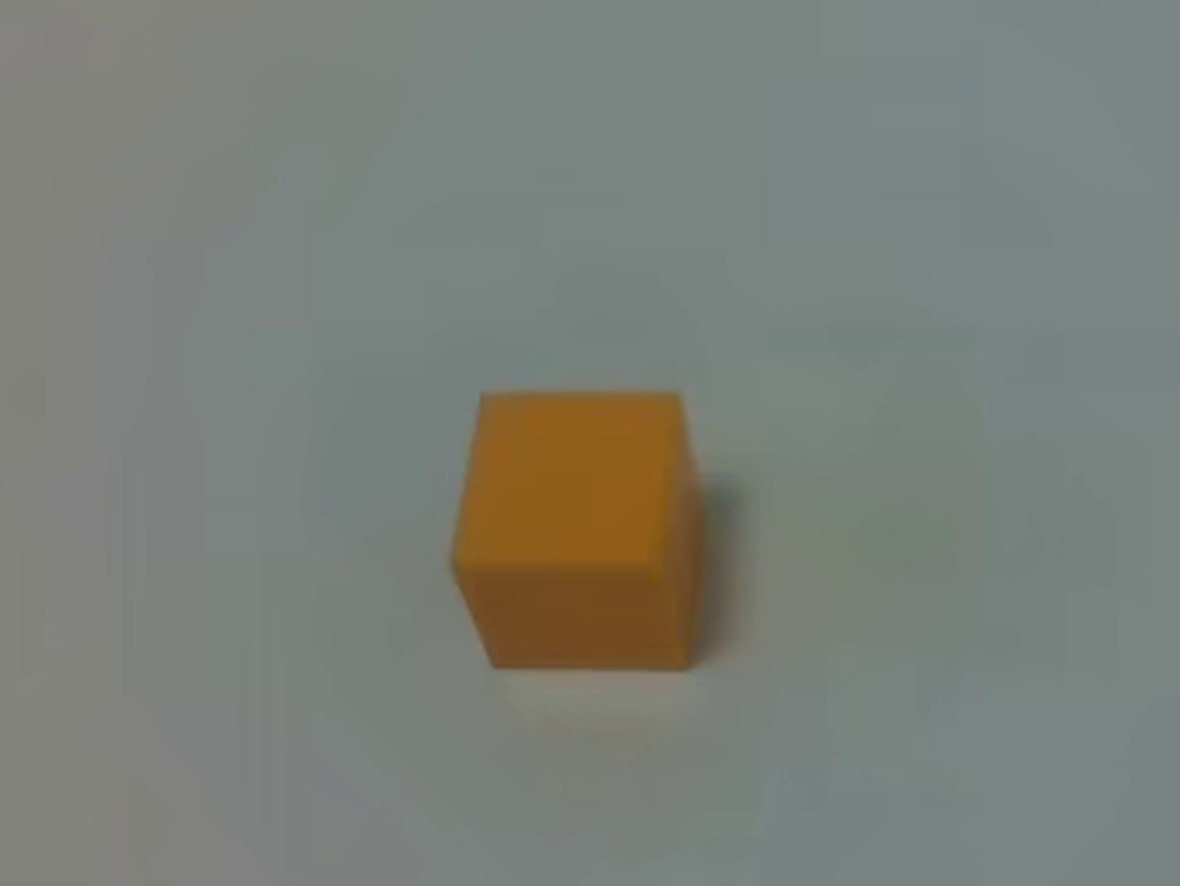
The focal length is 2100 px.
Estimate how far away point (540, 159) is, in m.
0.509
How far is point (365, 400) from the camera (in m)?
0.466
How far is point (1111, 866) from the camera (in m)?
0.379
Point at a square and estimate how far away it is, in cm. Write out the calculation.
Location: (586, 520)
Opposite edges: (577, 393), (577, 667)
Size in the image = 667 − 393 = 274 px
Real size ≈ 5.3 cm
Depth = focal length × real size / size in the image = 2100 × 5.3 / 274 = 40.6 cm
